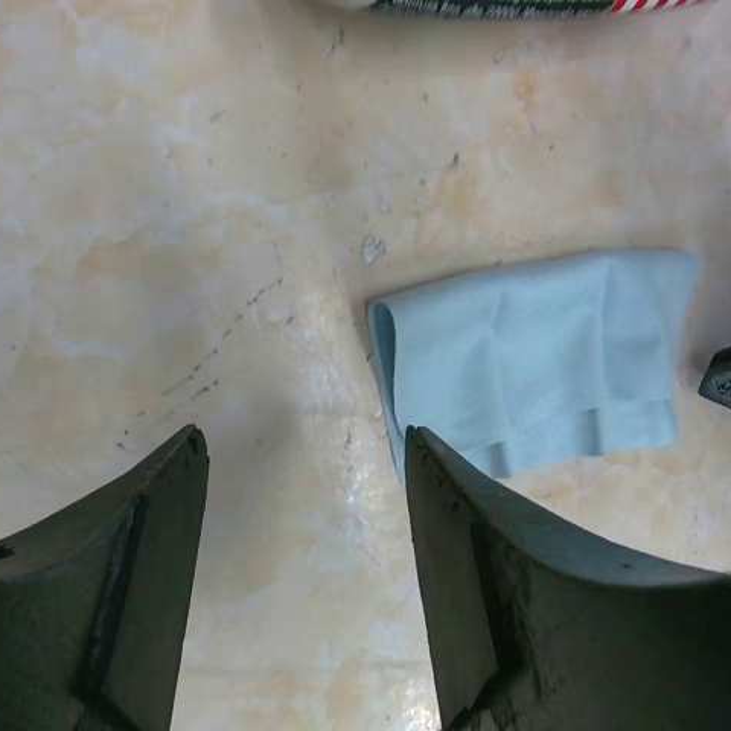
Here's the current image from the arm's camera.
To pick up the light-blue cloth near column 536, row 364, how wide is it across?
0.072 m
